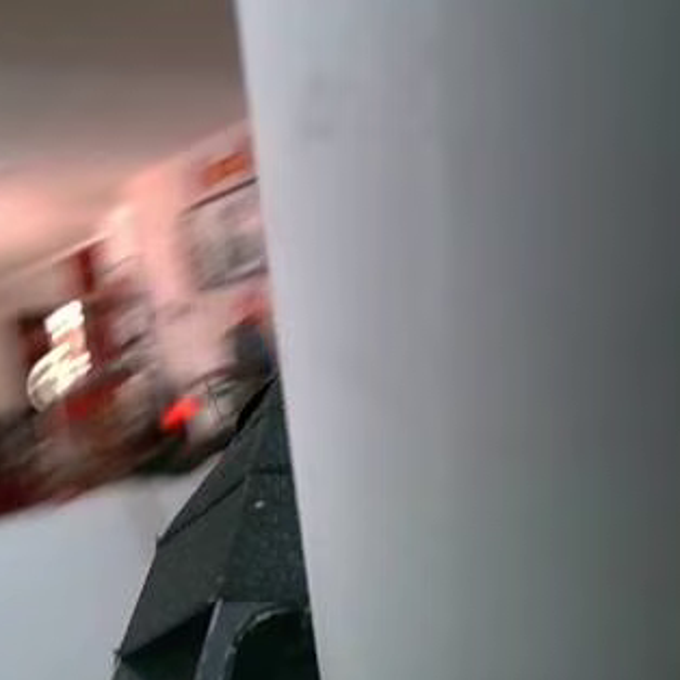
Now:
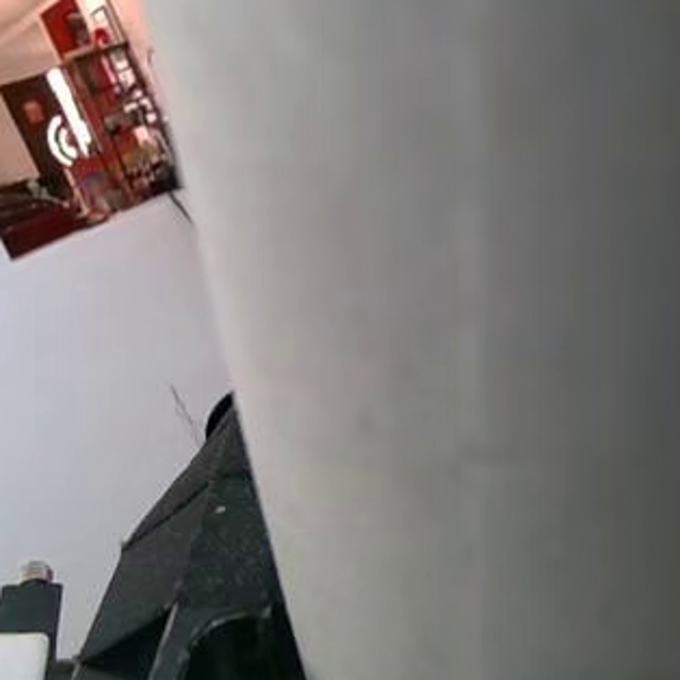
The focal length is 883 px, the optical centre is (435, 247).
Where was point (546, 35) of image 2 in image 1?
out of view
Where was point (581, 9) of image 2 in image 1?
out of view
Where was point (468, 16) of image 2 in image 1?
out of view
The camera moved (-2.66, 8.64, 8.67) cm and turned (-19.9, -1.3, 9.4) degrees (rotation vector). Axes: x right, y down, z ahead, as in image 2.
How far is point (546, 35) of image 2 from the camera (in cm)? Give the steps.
In image 1: out of view, so can't triangulate
Depth by eye ≈ 4.4 cm
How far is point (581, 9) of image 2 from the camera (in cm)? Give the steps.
In image 1: out of view, so can't triangulate
Depth by eye ≈ 4.3 cm
